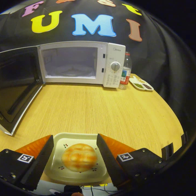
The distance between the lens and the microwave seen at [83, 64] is 36.6 centimeters.
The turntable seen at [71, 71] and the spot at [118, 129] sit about 34.4 centimeters from each other.
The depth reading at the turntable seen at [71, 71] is 39.1 centimeters.
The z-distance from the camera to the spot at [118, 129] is 24.5 centimeters.
